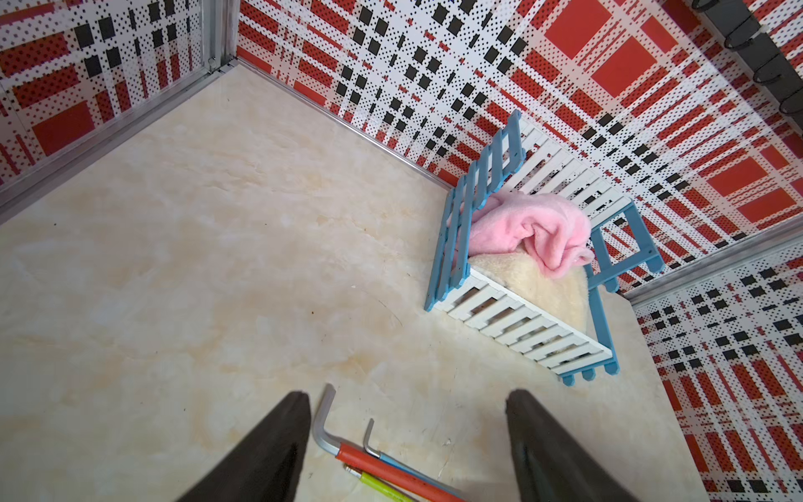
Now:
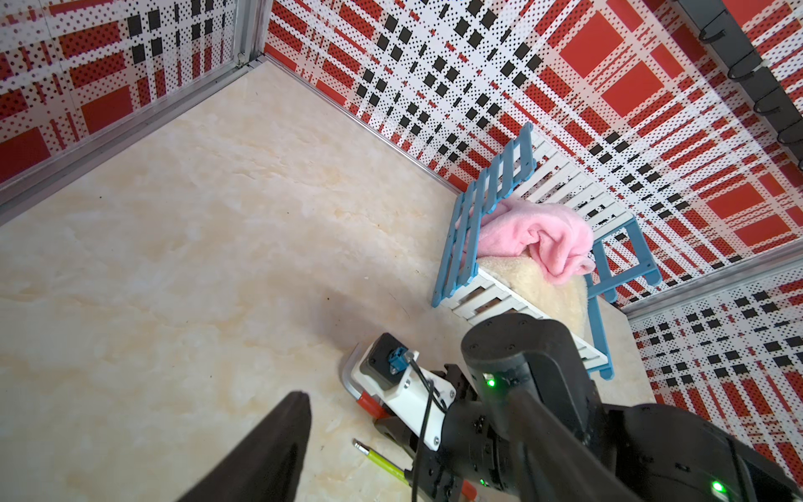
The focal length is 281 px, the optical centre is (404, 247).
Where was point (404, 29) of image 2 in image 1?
[380, 20]
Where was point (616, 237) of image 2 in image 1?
[615, 222]
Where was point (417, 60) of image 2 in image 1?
[396, 53]
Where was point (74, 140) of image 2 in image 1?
[29, 164]
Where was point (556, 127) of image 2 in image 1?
[546, 113]
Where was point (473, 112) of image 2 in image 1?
[459, 103]
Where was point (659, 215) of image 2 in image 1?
[658, 196]
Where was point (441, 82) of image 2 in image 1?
[422, 74]
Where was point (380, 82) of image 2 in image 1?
[360, 78]
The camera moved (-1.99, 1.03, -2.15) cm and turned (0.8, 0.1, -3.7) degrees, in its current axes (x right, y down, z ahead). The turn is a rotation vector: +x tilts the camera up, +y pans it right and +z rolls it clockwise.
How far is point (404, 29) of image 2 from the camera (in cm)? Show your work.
In image 1: (380, 20)
Lens distortion: small, but non-square pixels can throw off triangulation
Depth by eye: about 51.4 cm
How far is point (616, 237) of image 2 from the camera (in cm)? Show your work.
In image 1: (615, 222)
Lens distortion: small
Corrected for the turn = (615, 222) rotated by (-0.8, -0.1, 3.7) degrees = (615, 240)
Disparity in y = 240 - 237 = 3 px, too small to triangulate
Depth by eye: about 74.9 cm
